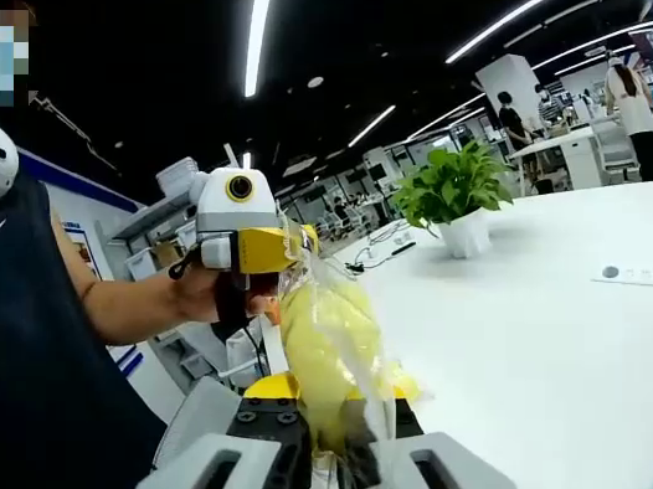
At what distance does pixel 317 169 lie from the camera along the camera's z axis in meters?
5.750

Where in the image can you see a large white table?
(548, 350)

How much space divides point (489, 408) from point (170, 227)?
3659 mm

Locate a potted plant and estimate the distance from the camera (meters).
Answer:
[454,201], 0.625 meters

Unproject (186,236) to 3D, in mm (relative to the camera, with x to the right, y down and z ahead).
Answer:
(-1208, -82, 2040)

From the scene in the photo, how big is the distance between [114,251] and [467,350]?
3.058m

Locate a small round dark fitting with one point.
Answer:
[610, 272]

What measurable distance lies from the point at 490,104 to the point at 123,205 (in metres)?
6.713

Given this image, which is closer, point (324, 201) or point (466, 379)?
point (466, 379)

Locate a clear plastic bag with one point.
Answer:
[330,343]

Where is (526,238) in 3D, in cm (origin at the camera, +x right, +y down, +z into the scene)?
(56.1, -2.4, 57.7)

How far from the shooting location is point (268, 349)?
2.499 feet

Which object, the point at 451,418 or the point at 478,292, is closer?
the point at 451,418

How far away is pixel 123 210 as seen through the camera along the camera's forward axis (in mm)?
2701

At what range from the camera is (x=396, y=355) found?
1.479 feet

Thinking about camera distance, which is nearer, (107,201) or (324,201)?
(107,201)

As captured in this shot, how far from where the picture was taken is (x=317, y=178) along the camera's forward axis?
5769 mm

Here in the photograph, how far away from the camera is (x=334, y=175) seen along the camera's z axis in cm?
578.0

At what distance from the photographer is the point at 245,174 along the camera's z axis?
0.235 metres

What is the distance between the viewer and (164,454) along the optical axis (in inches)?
7.51

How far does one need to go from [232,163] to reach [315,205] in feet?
12.298
